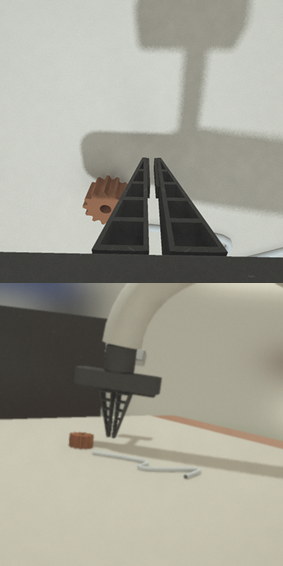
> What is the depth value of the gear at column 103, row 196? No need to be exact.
About 16 cm
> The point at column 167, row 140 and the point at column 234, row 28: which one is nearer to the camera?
The point at column 234, row 28
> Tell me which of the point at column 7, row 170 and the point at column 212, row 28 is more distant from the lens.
The point at column 7, row 170
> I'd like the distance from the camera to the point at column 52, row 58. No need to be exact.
About 13 cm
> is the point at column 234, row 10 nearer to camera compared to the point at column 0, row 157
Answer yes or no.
Yes
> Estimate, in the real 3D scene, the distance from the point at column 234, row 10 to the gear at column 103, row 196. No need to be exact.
About 16 cm
